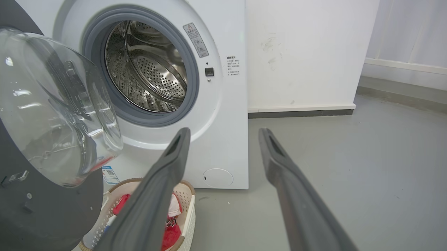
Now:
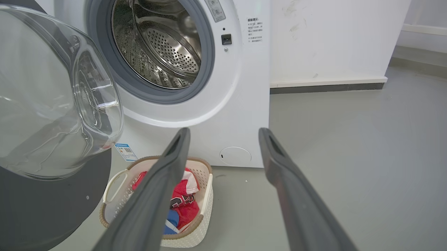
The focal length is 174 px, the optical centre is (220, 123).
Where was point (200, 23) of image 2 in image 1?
[186, 57]
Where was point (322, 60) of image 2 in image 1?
[297, 89]
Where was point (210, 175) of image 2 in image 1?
[193, 196]
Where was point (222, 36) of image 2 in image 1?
[205, 69]
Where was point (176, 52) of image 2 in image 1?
[164, 78]
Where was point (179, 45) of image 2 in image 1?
[167, 71]
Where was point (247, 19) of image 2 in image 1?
[226, 57]
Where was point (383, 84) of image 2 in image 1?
[353, 110]
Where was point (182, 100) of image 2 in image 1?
[168, 124]
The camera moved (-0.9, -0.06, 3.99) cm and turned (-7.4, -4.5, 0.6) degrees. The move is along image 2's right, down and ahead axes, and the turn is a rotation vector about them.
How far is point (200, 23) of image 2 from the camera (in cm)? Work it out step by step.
Same point in image 1: (186, 57)
Lens distortion: small
Without the rotation = (186, 57) rotated by (7.4, 4.5, -0.6) degrees = (198, 31)
Parallax in y = 31 − 23 = 8 px, too small to triangulate
Estimated depth ≈ 38.8 cm
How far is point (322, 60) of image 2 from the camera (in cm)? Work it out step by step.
Same point in image 1: (297, 89)
Lens distortion: small
Without the rotation = (297, 89) rotated by (7.4, 4.5, -0.6) degrees = (317, 62)
Parallax in x = 317 − 322 = -5 px, too small to triangulate
Estimated depth ≈ 92.4 cm
